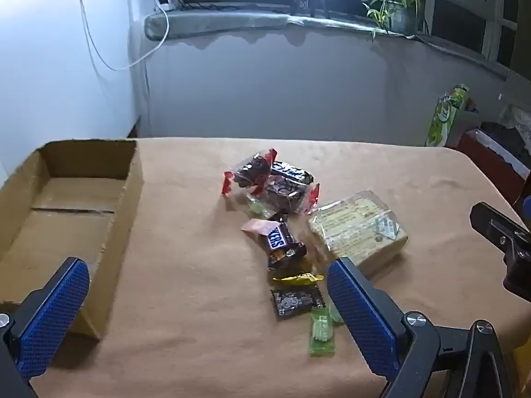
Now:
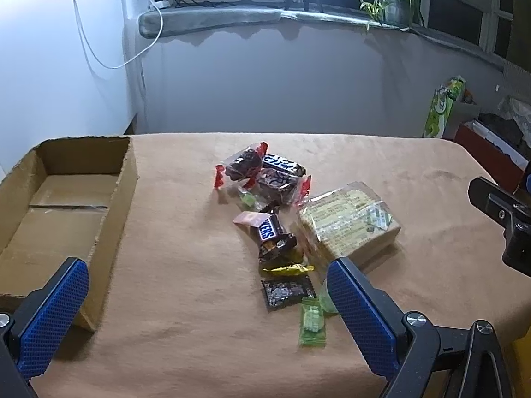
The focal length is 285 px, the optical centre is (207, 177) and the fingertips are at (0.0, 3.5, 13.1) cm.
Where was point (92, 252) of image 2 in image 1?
[99, 259]
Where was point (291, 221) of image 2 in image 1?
[300, 230]
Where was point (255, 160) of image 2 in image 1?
[264, 167]
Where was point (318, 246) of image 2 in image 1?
[328, 255]
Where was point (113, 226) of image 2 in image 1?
[120, 233]
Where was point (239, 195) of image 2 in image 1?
[247, 202]
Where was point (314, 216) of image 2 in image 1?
[324, 225]
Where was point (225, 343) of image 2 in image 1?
[231, 353]
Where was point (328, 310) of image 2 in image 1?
[336, 320]
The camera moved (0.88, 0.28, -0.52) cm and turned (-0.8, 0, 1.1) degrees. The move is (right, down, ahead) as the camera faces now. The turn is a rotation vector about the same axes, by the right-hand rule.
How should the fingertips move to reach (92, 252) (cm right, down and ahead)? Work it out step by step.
Match in image 1: (99, 259)
Lens distortion: too large to triangulate
Depth ~ 23.1 cm
Right of the camera ~ -10.2 cm
Down from the camera ~ 6.6 cm
From the fingertips = (right, down, depth) - fingertips = (-10.2, 6.6, 23.1) - (0.0, 3.5, 13.1) = (-10.2, 3.1, 10.0) cm
Between the fingers? no
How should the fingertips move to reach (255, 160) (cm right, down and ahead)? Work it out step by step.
Match in image 1: (264, 167)
Lens distortion: small
Without the rotation = (264, 167) rotated by (0.8, 0, -1.1) degrees = (264, 162)
Disparity in x = 264 - 255 = 9 px, too small to triangulate
Depth ~ 36.3 cm
Right of the camera = (x - centre x) * depth / focal length = (255 - 207) * 36.3 / 285 = 6.1 cm
Down from the camera = (y - centre y) * depth / focal length = (160 - 177) * 36.3 / 285 = -2.2 cm
From the fingertips = (right, down, depth) - fingertips = (6.1, -2.2, 36.3) - (0.0, 3.5, 13.1) = (6.1, -5.7, 23.2) cm
Between the fingers? no
